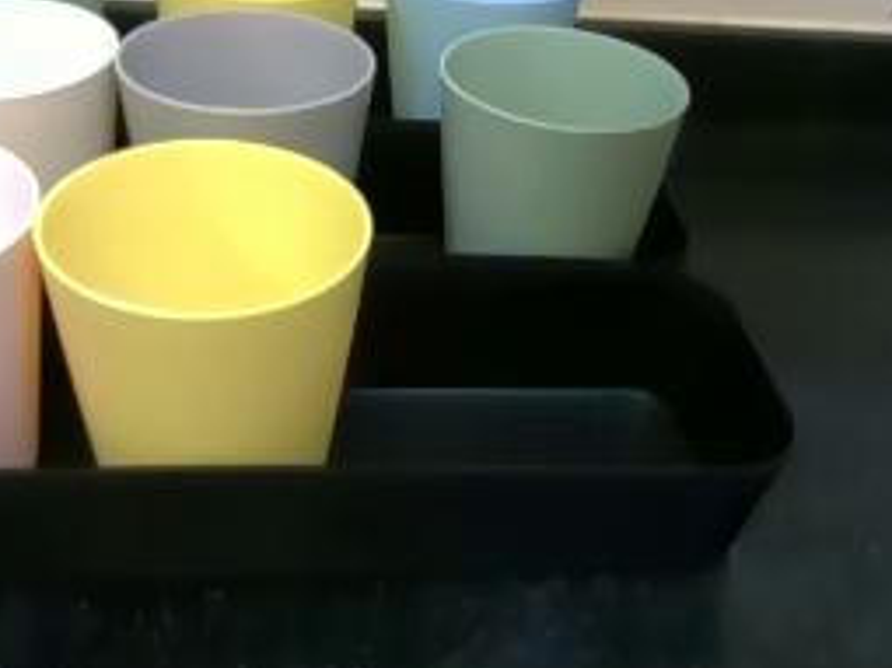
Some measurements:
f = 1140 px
Pulling the yellow cup @ [201, 232] to centre it in the picture: is the leading edge its left or right side?
1) left 2) right
=> 2)
If a tool sweeps the green cup @ [519, 141] leftward in the camera image, does the green cup @ [519, 141] get closer to the grey-white cup @ [232, 75]?
1) yes 2) no
=> 1)
When the yellow cup @ [201, 232] is dragged toward the photo's centre, which side of it trails, right or left?
1) right 2) left
=> 2)
Panning which way, right or left, would be a mistake if you want the grey-white cup @ [232, 75] centred in the shot?
1) left 2) right
=> 2)
